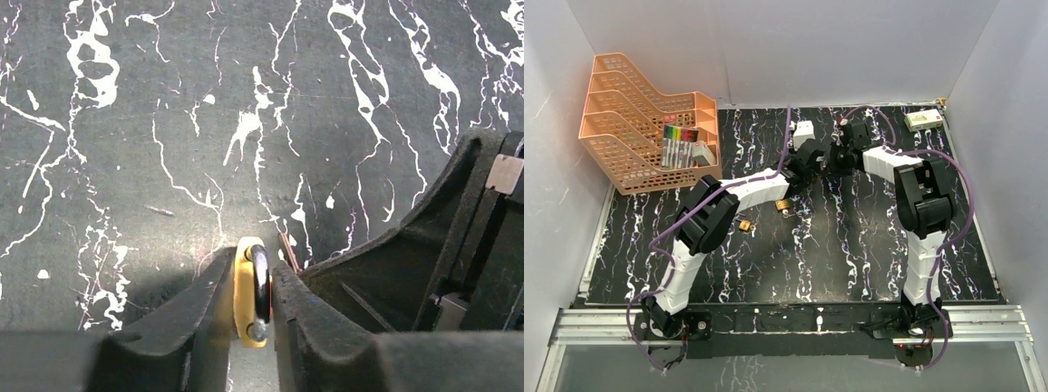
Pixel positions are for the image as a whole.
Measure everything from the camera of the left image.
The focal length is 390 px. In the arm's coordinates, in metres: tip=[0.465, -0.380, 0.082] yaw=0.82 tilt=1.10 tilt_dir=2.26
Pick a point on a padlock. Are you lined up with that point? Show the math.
Padlock: pixel (247, 303)
Going straight down, the gripper lands at: (241, 270)
Gap right in the picture ~ 0.002 m
Gap up in the picture ~ -0.013 m
Picture right, in the arm's axes = (cos(yaw), sin(yaw)) = (cos(0.82), sin(0.82)) = (0.682, 0.731)
Picture up, in the arm's axes = (-sin(yaw), cos(yaw)) = (-0.731, 0.682)
Move = gap right * picture right + gap up * picture up = 0.002 * (0.682, 0.731) + (-0.013) * (-0.731, 0.682) = (0.011, -0.007) m
Target = tip + move = (0.465, -0.380) + (0.011, -0.007) = (0.476, -0.387) m
Length of the move = sqrt(0.011**2 + (-0.007)**2) = 0.013 m
Lined up (within 0.02 m)? 0.013 < 0.02, so yes
